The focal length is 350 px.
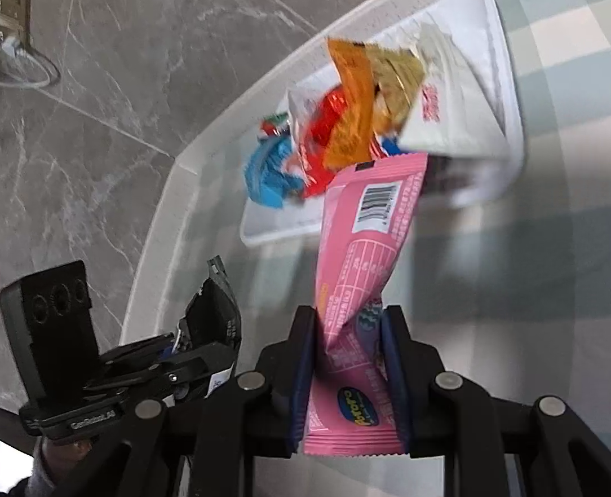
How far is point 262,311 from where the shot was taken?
1.077 feet

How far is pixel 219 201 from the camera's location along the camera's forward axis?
529 mm

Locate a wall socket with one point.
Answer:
[11,12]

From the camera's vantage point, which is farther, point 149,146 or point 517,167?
point 149,146

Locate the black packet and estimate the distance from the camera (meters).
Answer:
[211, 322], 0.210 meters

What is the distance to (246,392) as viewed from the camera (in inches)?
3.26

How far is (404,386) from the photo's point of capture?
0.08m

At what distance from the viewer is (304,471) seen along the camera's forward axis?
8.73 inches

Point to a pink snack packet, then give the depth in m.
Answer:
(372, 227), 0.121 m

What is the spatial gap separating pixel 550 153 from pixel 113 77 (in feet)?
1.91

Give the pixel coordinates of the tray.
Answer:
(507,74)

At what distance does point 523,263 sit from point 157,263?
2.064ft

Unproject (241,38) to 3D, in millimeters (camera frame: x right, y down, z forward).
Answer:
(-82, -243, 346)

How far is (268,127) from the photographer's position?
1.137 ft

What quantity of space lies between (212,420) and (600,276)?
164 millimetres

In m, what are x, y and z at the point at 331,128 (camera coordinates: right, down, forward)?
(0.019, -0.092, 0.253)

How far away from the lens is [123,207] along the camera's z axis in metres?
0.61

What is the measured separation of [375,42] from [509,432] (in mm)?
328

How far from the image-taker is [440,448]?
68 mm

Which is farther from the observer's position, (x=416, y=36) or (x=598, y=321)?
(x=416, y=36)

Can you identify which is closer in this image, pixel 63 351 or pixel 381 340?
pixel 381 340
